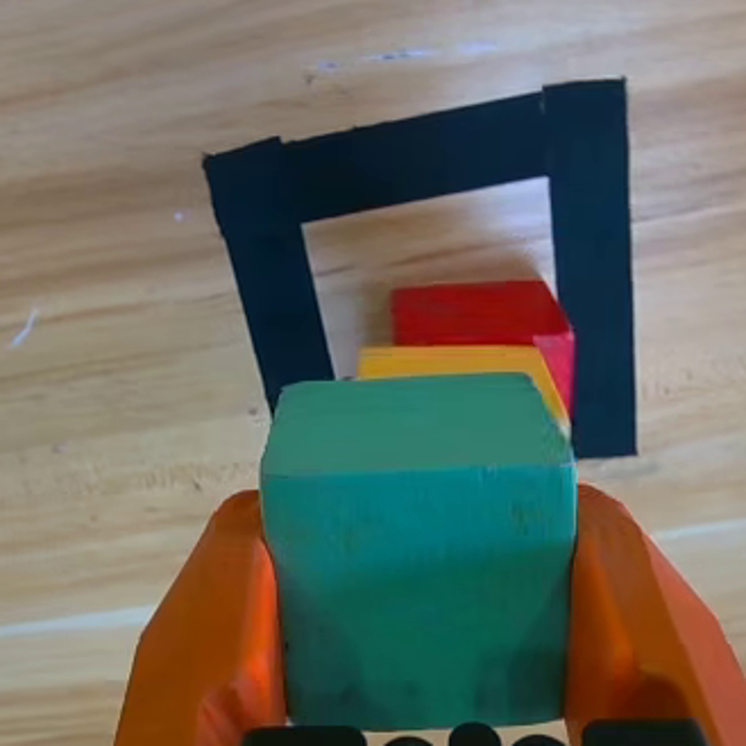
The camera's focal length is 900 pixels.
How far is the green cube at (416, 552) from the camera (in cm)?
11.5
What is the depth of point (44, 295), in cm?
23.4
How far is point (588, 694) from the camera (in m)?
0.112
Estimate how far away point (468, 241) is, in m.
0.227
